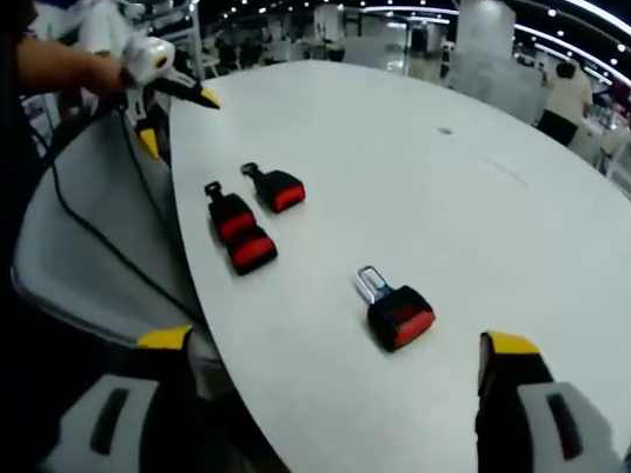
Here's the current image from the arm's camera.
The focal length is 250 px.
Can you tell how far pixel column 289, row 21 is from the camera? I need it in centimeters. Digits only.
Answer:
326
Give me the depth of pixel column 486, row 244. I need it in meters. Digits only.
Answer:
0.28
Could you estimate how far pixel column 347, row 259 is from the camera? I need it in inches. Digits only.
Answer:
11
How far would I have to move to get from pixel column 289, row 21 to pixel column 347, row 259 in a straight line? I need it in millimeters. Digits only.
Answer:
4933
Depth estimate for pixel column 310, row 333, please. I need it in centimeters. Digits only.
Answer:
22
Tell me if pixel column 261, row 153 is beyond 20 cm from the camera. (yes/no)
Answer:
yes
